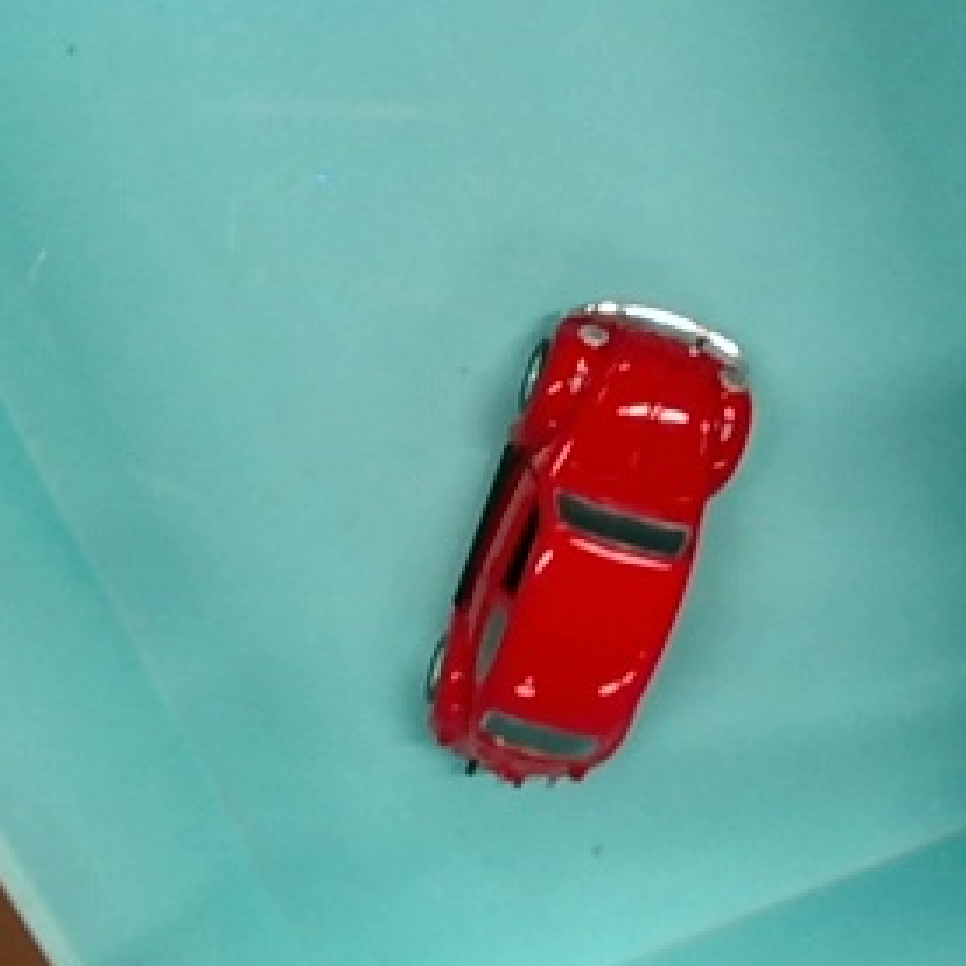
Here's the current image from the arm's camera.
Horizontal move in the image needed to bring the box @ (x=145, y=229) to the toy: right.
the on-screen vertical direction for getting the toy to the box @ (x=145, y=229) is up
